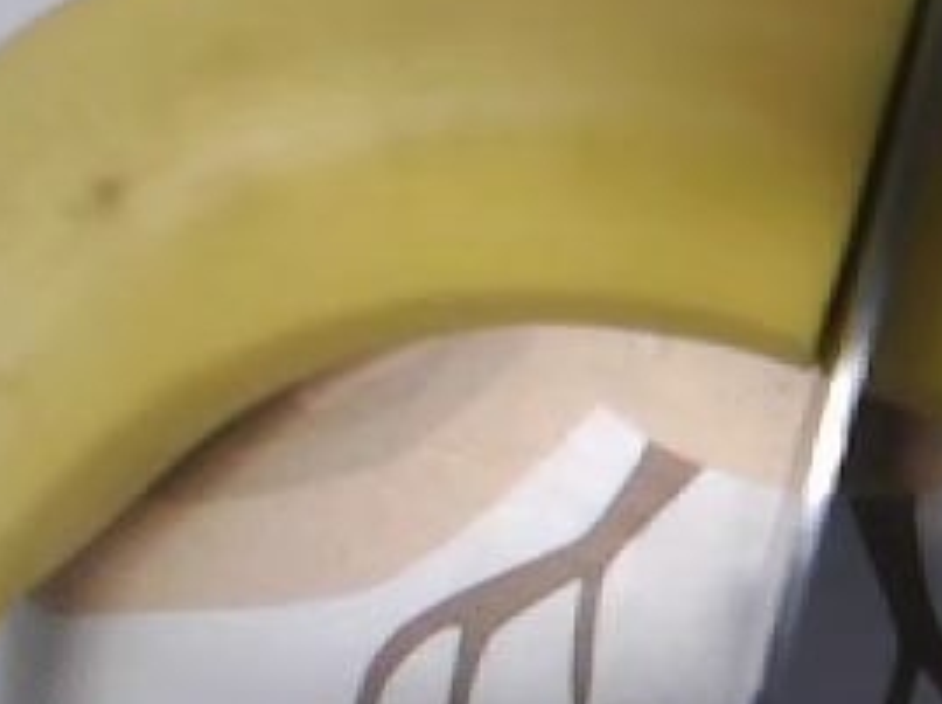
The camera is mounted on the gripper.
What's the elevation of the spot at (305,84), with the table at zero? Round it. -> 3 cm
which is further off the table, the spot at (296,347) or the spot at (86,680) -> The spot at (296,347)
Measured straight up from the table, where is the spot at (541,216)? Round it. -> 3 cm
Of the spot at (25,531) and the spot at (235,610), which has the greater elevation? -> The spot at (25,531)
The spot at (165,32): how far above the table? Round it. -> 3 cm
